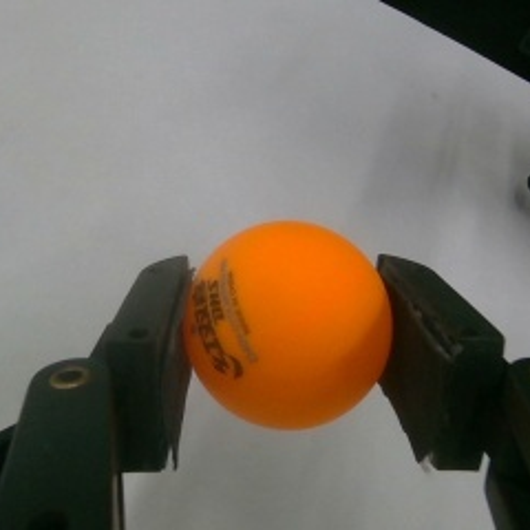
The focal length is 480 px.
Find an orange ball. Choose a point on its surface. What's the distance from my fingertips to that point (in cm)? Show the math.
Where the fingertips would meet: pixel (277, 297), depth ≈ 11.4 cm
Orange ball: pixel (285, 312), depth ≈ 7.0 cm
Ahead = object depth − fingertip depth = 7.0 − 11.4 = -4.4 cm
Right of the fingertips ≈ -0.2 cm
Down from the fingertips ≈ -0.1 cm
Straight-line distance = √(ahead² + right² + down²) = √((-4.4)² + (-0.2)² + (-0.1)²) = 4.4 cm
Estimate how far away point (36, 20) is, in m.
0.24
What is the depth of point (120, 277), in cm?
17.6
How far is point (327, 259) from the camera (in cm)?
7.5
